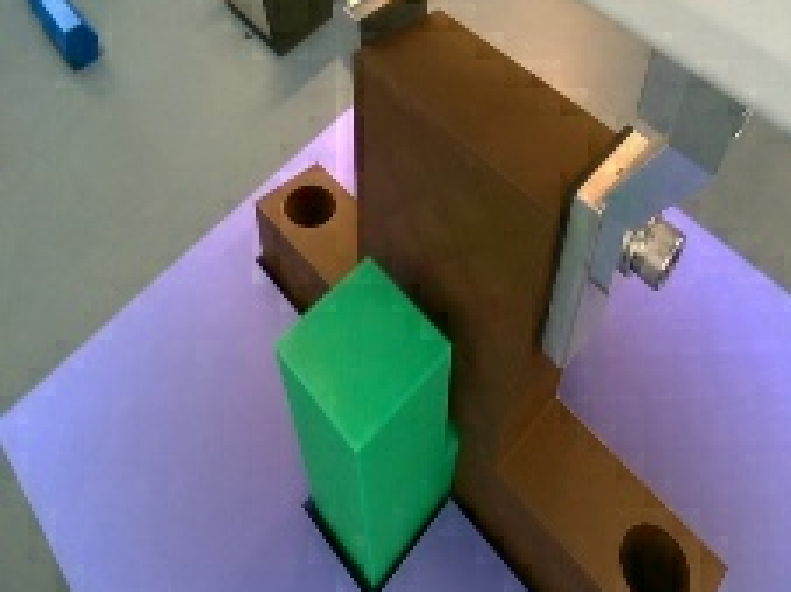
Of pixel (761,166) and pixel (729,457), pixel (729,457) is higher.
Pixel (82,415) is 5 cm above the table.
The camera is 22 cm above the table.
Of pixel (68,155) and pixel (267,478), pixel (267,478) is higher.
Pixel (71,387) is 5 cm above the table.
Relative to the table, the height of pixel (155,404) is 5 cm.
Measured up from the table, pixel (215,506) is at 5 cm.
